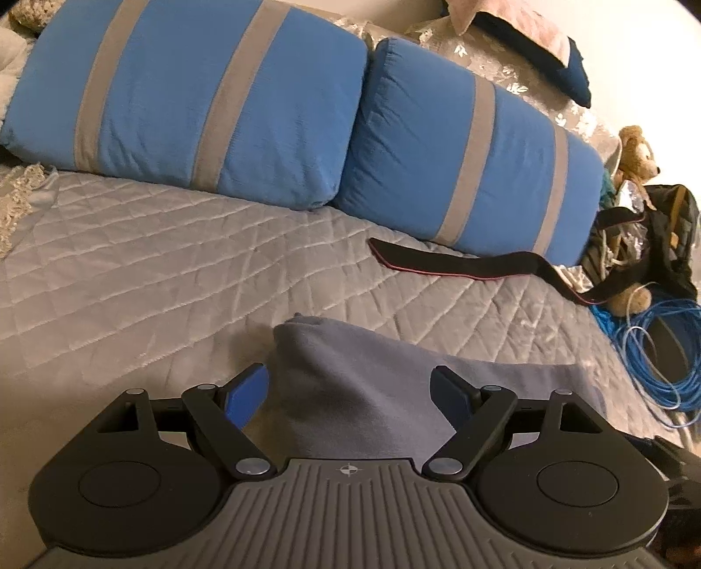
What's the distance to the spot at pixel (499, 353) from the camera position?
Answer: 37.2 centimetres
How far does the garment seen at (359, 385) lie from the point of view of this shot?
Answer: 19.0 centimetres
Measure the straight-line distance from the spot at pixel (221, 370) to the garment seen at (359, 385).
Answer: 11.0 centimetres
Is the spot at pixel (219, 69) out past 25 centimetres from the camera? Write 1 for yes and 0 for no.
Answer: 1
